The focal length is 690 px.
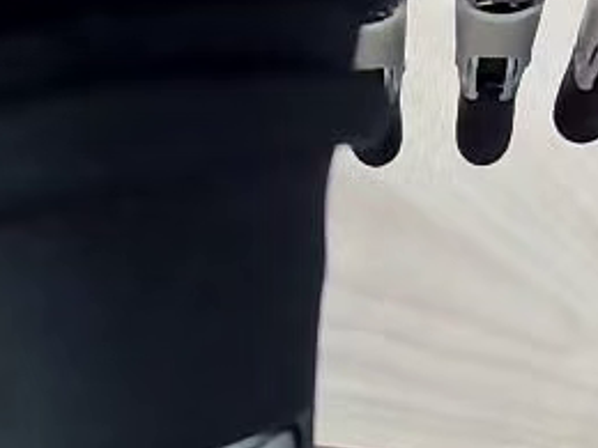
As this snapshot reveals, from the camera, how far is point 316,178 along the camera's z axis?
2.42 inches

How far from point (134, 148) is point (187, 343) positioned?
15mm

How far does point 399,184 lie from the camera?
23.1 cm

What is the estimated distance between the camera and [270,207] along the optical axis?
0.190ft

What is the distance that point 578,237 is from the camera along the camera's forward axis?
1.126ft

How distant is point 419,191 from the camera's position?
0.241 metres

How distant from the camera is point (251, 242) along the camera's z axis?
57mm

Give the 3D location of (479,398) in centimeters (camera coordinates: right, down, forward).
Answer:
(8.4, 8.1, 30.9)

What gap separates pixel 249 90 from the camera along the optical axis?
0.181 ft

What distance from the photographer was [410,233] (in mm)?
242

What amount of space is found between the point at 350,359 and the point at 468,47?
125mm

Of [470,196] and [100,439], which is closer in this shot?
[100,439]

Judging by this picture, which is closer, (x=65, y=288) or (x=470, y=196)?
(x=65, y=288)

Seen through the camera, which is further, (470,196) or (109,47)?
(470,196)

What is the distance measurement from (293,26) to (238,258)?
19 millimetres

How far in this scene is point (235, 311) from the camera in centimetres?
5.7

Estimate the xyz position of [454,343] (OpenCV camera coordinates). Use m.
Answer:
(0.064, 0.049, 0.281)

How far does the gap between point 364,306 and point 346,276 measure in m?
0.017

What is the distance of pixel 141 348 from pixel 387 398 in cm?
21.6

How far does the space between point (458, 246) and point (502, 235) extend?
0.107ft

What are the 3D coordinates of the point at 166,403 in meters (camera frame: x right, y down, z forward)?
(-0.010, 0.014, 0.054)
